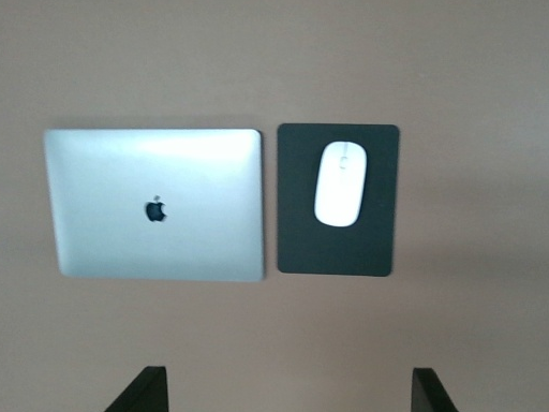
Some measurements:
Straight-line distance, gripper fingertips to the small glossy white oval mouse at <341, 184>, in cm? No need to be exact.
41 centimetres in a straight line.
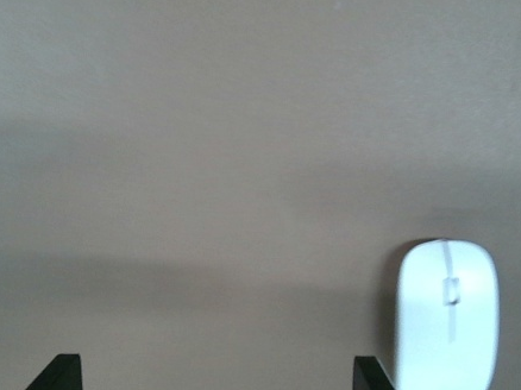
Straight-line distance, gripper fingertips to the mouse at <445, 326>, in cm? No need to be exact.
15 centimetres in a straight line.
